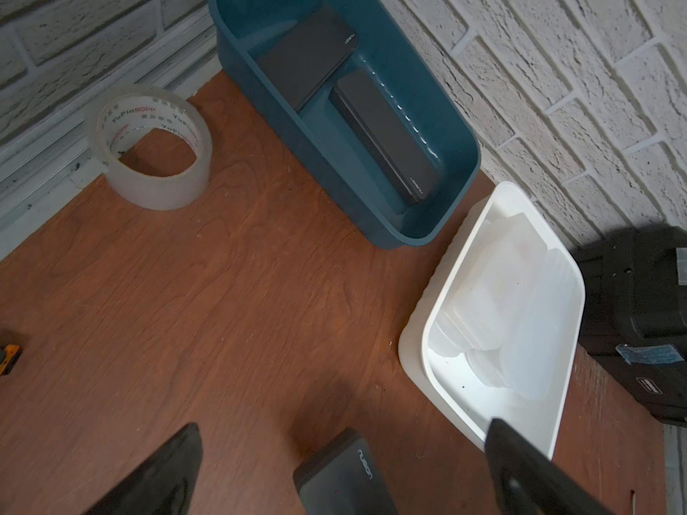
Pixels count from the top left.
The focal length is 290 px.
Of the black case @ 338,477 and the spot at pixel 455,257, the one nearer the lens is the black case @ 338,477.
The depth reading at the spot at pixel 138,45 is 33.9 centimeters.
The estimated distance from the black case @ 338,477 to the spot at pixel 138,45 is 47.7 centimeters.
